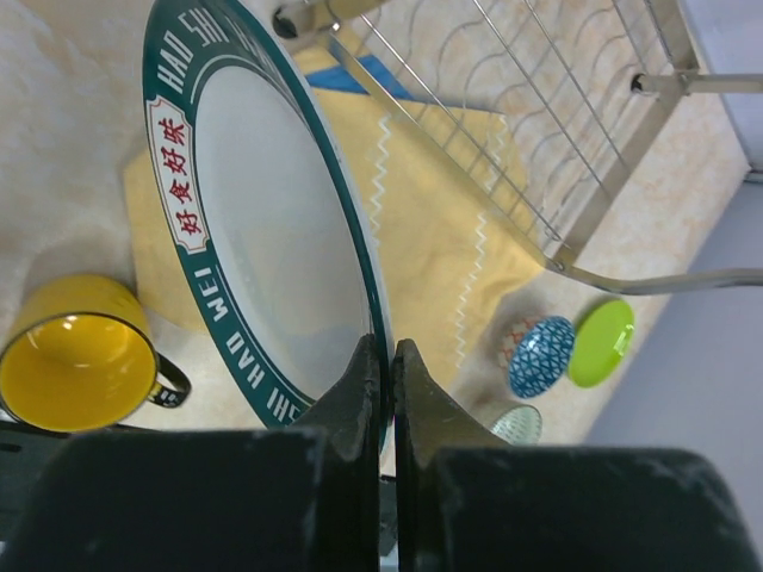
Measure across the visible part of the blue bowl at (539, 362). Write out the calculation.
Actual size ≈ 11.4 cm
Edge pixels: (510, 388), (572, 326)
Size in the image = √((572 − 510)² + (388 − 326)²) = 88 px
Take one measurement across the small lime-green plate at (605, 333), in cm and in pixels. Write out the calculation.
Actual size ≈ 14.6 cm
Edge pixels: (574, 381), (626, 304)
Size in the image = √((626 − 574)² + (381 − 304)²) = 93 px
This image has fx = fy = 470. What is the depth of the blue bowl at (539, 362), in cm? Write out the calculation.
Distance from the camera = focal length × actual size / size in the image = 470 × 11.4 / 88 = 60.9 cm
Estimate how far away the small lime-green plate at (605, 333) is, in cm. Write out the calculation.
Distance from the camera = focal length × actual size / size in the image = 470 × 14.6 / 93 = 73.8 cm
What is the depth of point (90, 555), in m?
0.029
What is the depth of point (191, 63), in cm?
17.4
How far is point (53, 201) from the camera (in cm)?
32.4
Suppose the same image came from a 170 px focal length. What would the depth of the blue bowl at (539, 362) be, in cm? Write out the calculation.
Distance from the camera = focal length × actual size / size in the image = 170 × 11.4 / 88 = 22.0 cm
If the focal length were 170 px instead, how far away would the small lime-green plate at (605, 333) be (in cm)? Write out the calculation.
Distance from the camera = focal length × actual size / size in the image = 170 × 14.6 / 93 = 26.7 cm
